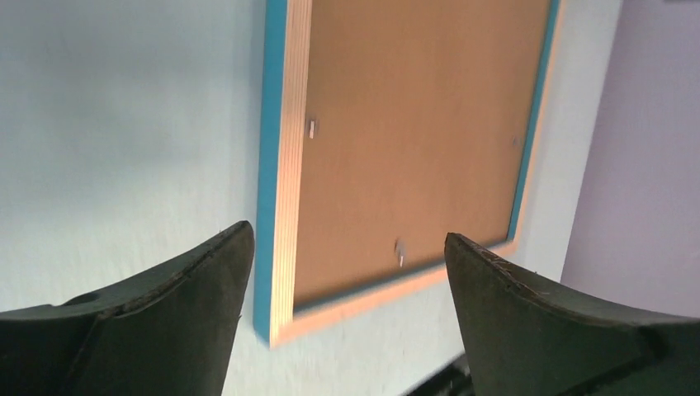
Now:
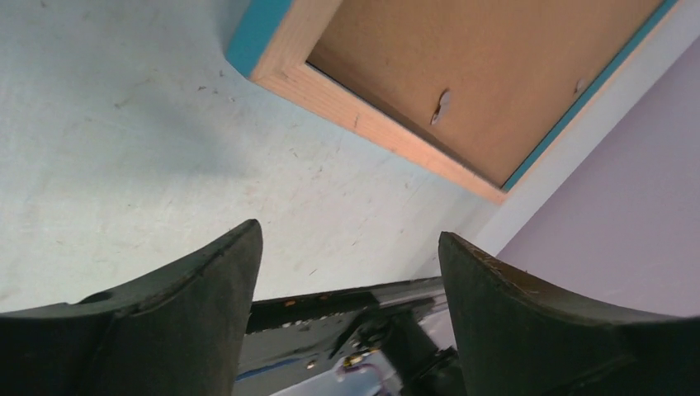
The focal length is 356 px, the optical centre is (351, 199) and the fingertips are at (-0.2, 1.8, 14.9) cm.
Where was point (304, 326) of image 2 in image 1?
out of view
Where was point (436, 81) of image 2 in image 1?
[385, 244]
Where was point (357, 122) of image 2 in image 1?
[343, 314]
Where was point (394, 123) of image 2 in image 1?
[371, 290]
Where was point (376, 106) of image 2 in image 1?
[351, 293]
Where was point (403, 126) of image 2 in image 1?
[379, 285]
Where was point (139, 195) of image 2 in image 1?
out of view
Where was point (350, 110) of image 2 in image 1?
[334, 313]
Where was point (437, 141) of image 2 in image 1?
[414, 266]
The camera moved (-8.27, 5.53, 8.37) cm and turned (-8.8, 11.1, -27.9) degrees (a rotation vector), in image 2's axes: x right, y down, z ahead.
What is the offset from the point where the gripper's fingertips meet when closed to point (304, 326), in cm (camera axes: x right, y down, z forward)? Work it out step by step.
In image 1: out of view, so can't triangulate
Estimated depth ≈ 30.3 cm
Right of the camera = (x - centre x) × depth / focal length = (304 - 351) × 30.3 / 356 = -4.0 cm
Down from the camera = (y - centre y) × depth / focal length = (326 - 199) × 30.3 / 356 = 10.8 cm
Offset = (right, down, depth) - fingertips = (-4.0, 10.8, 30.3) - (-0.2, 1.8, 14.9) = (-3.8, 9.0, 15.4) cm
Is that point where the fingertips would close? no
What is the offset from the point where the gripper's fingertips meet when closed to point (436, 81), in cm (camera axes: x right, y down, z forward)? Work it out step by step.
In image 1: (385, 244)
Lens distortion: small
Without the rotation = (385, 244) rotated by (8.8, -11.1, 27.9) degrees = (307, 185)
Shift in x = 307 - 436 = -129 px
Pixels from centre = 307 - 351 = -44 px
Depth = (focal length × move right - pixels from centre × move ahead) / shift = (356 × (-8.27) - (-44) × 8.37) / (-129) = (-2944.12 - (-368.28)) / (-129) = -2575.84 / (-129) = 20.0 cm
Right of the camera = (x - centre x) × depth / focal length = (436 - 351) × 20.0 / 356 = 4.8 cm
Down from the camera = (y - centre y) × depth / focal length = (81 - 199) × 20.0 / 356 = -6.6 cm
Offset = (right, down, depth) - fingertips = (4.8, -6.6, 20.0) - (-0.2, 1.8, 14.9) = (5.0, -8.4, 5.1) cm
Is that point where the fingertips would close? no
